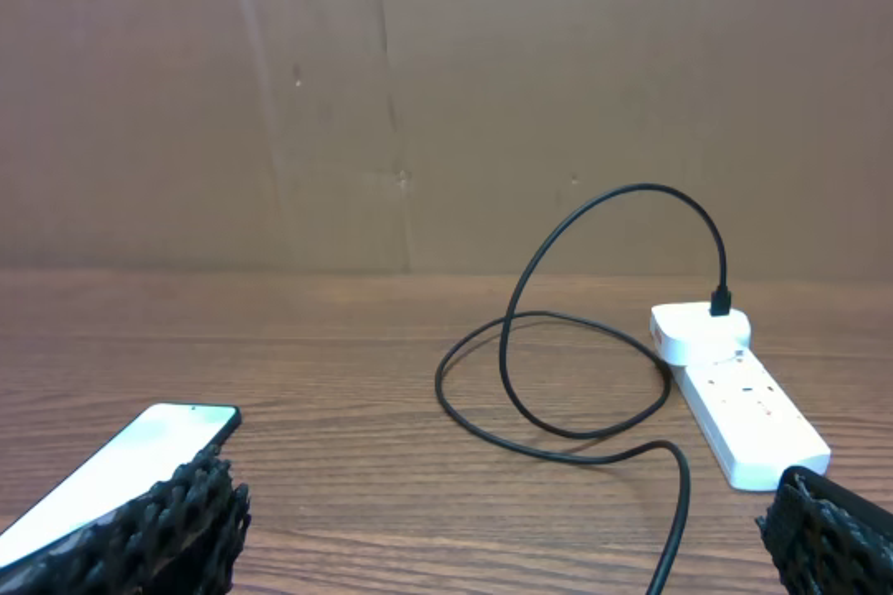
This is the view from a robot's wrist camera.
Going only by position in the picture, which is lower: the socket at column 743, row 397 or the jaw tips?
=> The jaw tips are lower in the picture.
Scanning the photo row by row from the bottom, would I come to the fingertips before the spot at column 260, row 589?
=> No.
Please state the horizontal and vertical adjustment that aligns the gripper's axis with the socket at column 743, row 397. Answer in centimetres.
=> You'd move 15.7 centimetres right and 14.8 centimetres down.
